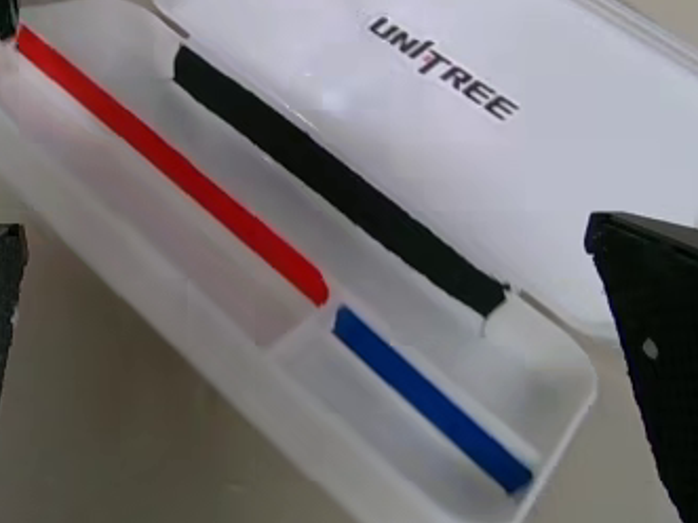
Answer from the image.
How far does the point at (464, 327) sit from the pencil case @ (464, 91)? Tell me briefly. Answer: It comes to 0.068 metres.
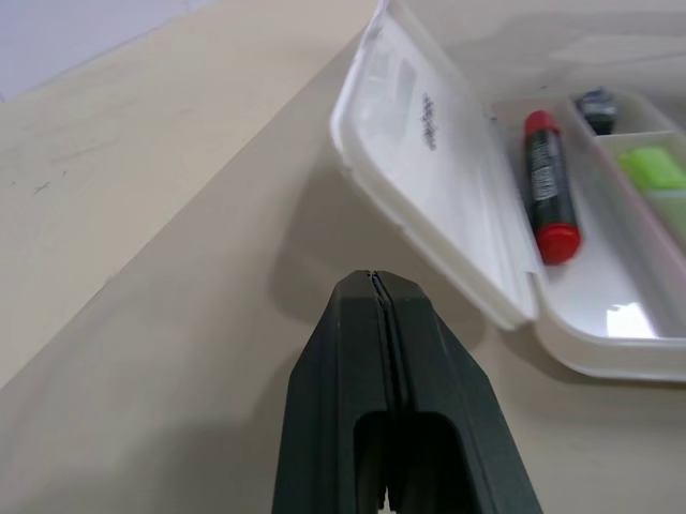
How far does the lid @ (428, 162) sit from the point at (555, 272)? Tell me briefly. Answer: It comes to 0.067 metres.
